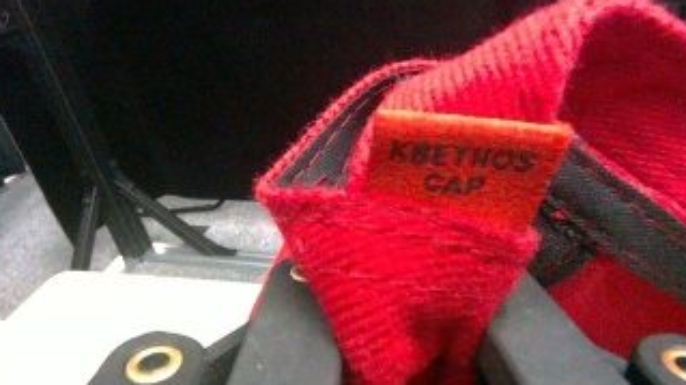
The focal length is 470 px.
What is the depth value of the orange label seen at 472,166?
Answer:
Depth: 2.5 inches.
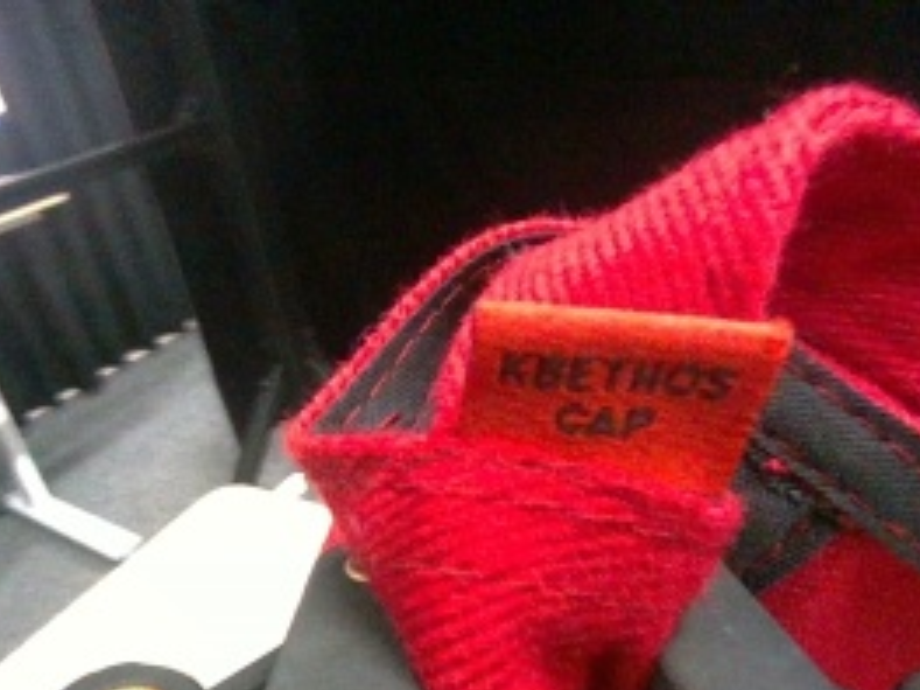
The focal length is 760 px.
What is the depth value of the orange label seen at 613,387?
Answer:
Depth: 2.4 inches.
